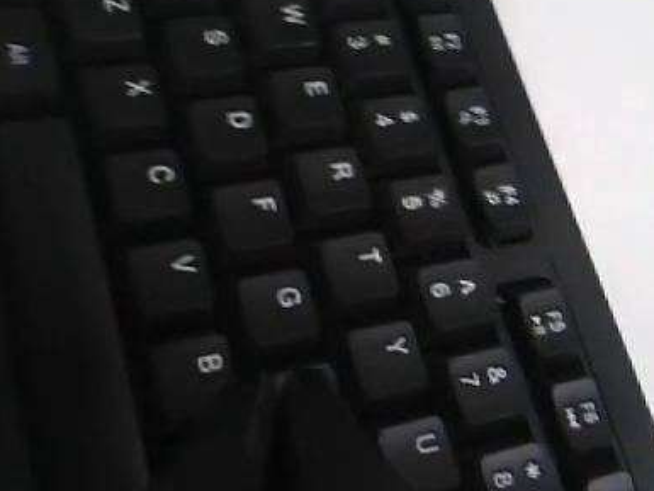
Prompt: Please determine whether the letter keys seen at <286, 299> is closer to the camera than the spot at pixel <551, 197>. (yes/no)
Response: Yes

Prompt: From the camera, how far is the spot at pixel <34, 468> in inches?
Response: 5.6

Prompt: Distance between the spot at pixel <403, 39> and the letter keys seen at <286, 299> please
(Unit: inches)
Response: 2.8

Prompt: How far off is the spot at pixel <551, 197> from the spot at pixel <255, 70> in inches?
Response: 2.9

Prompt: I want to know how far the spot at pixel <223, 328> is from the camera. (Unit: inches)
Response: 6.3

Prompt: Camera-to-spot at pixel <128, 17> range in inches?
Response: 6.7

